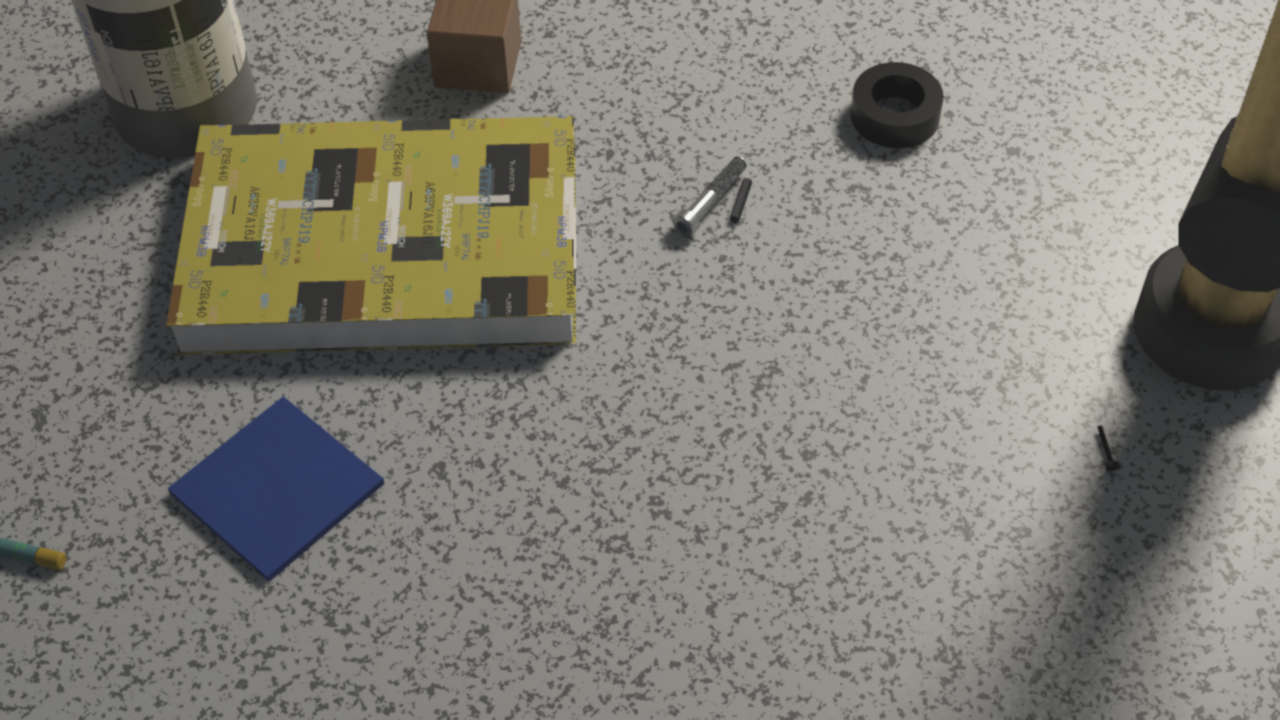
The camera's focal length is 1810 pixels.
What's the range from the camera to the bolt near (1110, 463)? Answer: 93.7 cm.
What's the range from the camera to the book near (378, 236)? Answer: 101.0 cm.
What's the range from the camera to the block near (474, 44)? Answer: 108.4 cm.
What's the range from the camera to the point at (1173, 219)? Answer: 104.6 cm.
